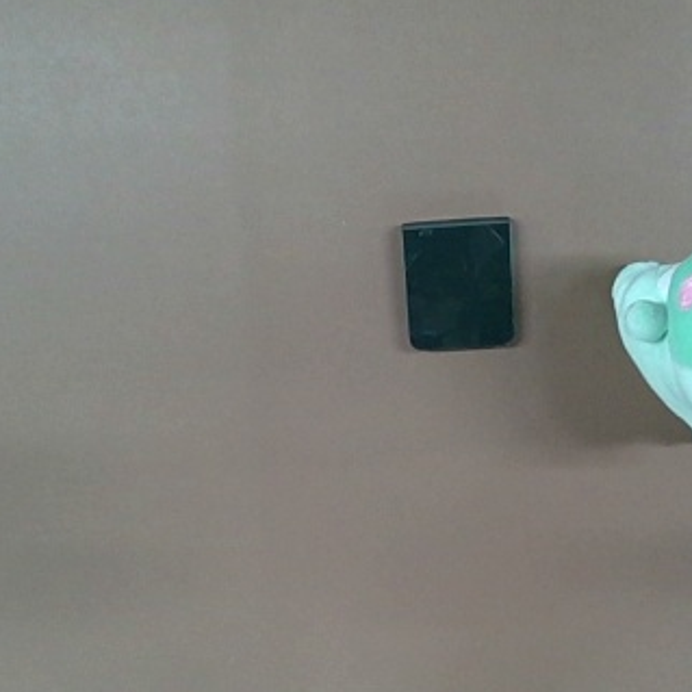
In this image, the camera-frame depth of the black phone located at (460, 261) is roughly 0.555 m.
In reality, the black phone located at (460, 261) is 0.071 m wide.
